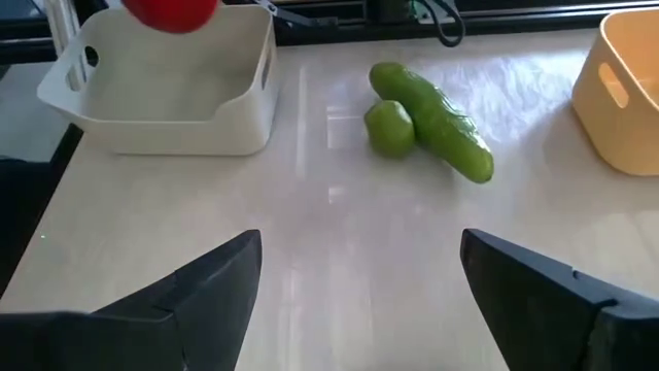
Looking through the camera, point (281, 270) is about 28.0cm away.
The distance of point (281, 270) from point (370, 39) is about 31.2cm.
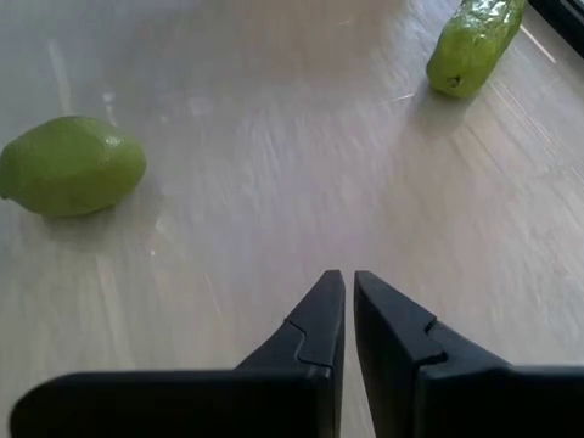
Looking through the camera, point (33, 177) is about 17.3cm away.
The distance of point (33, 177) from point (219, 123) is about 10.1cm.
